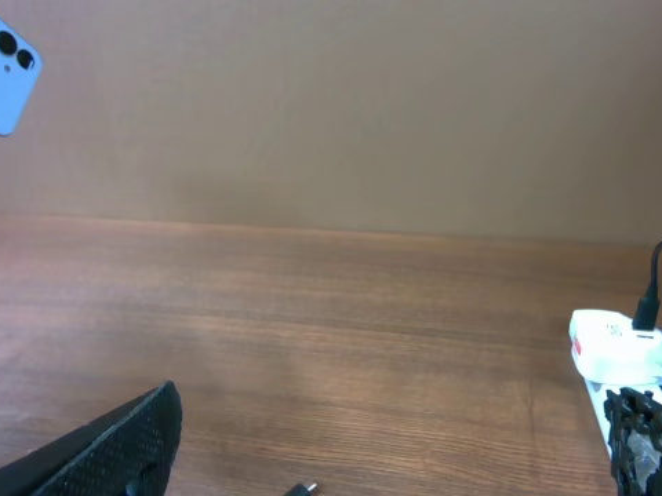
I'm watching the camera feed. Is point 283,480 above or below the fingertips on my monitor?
below
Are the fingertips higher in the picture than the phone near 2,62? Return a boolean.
false
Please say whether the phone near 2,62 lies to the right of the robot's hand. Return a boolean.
false
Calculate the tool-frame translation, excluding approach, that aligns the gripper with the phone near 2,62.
left: 25.9 cm, up: 6.1 cm
